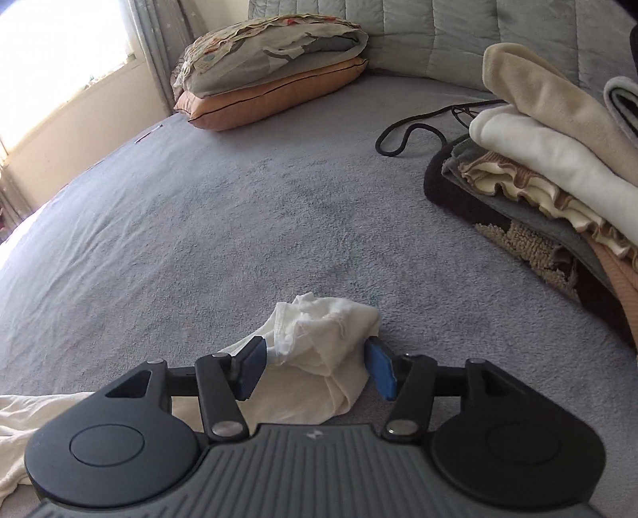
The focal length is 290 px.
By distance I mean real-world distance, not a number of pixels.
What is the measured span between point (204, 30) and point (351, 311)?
99.19 inches

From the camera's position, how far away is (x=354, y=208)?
0.259m

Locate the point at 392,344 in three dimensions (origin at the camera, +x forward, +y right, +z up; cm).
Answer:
(16.5, 4.6, -4.4)

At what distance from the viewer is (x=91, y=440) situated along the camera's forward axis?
0.136 ft

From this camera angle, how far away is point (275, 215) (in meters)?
0.286

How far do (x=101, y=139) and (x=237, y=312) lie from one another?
2.388m

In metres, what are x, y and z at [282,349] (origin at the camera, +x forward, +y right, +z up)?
(0.124, -0.013, -0.034)

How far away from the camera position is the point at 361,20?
0.503 m

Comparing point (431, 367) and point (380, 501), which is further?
point (431, 367)

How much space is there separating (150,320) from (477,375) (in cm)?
25.3

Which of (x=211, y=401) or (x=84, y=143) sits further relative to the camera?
(x=84, y=143)

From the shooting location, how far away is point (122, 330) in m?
0.238

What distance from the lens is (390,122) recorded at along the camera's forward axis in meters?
0.376

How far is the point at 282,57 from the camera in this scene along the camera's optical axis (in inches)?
17.92

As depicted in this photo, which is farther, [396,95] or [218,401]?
[396,95]

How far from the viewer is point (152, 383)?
7.1cm

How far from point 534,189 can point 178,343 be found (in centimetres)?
27.2
